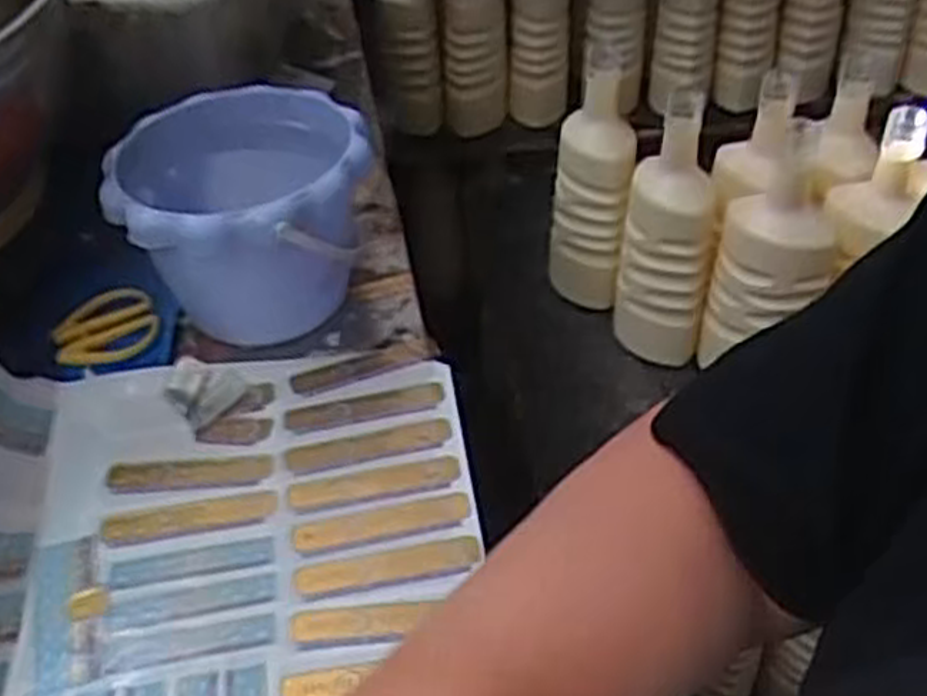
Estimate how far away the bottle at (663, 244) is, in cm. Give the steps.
Opposite edges: (691, 87), (652, 364)
Physical size ≈ 25.7 cm
Apparent size = √((691 - 652)² + (364 - 87)²) = 280 px
Focal length ≈ 1060 px
Distance from the camera = focal length × physical size / apparent size = 1060 × 25.7 / 280 = 97.3 cm
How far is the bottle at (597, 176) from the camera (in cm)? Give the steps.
Opposite edges: (611, 43), (574, 306)
Physical size ≈ 26.5 cm
Apparent size = √((611 - 574)² + (306 - 43)²) = 266 px
Distance from the camera = focal length × physical size / apparent size = 1060 × 26.5 / 266 = 105.6 cm
